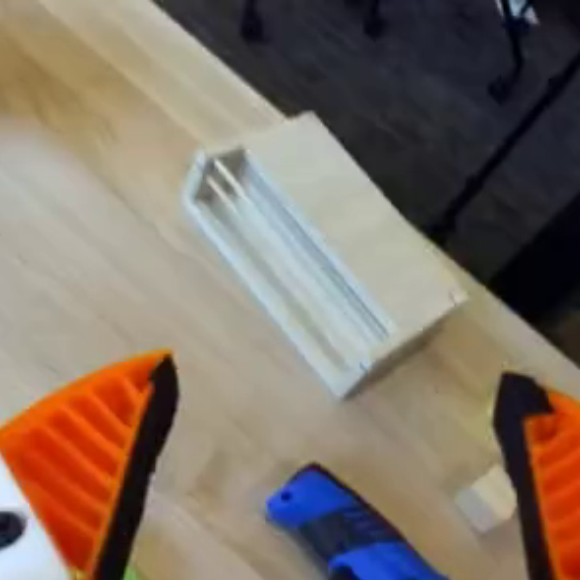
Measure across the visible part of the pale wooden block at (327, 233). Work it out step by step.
Physical size ≈ 12.4 cm
Opposite edges: (252, 296), (380, 189)
Size in pixels = √((380 − 252)² + (296 − 189)²) = 167 px
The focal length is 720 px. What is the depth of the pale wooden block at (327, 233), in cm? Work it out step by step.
Distance from the camera = focal length × physical size ÷ size in pixels = 720 × 12.4 ÷ 167 = 53.5 cm
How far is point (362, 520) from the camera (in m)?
0.413
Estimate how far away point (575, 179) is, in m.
2.375
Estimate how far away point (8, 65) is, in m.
0.519
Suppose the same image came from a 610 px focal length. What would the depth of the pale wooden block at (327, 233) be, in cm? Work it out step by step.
Distance from the camera = focal length × physical size ÷ size in pixels = 610 × 12.4 ÷ 167 = 45.3 cm
